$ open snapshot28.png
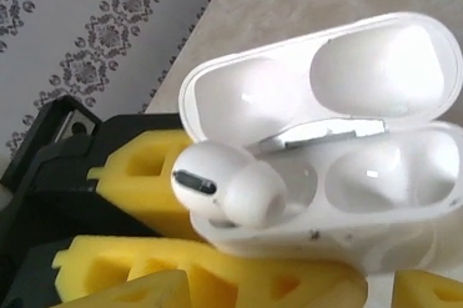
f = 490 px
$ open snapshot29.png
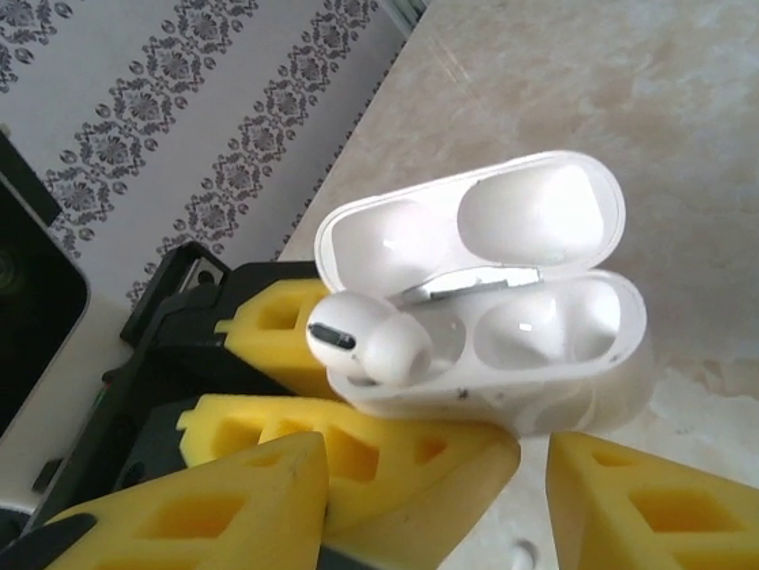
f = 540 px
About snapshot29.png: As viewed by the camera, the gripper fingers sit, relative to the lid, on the left.
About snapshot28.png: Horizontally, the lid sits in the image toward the right.
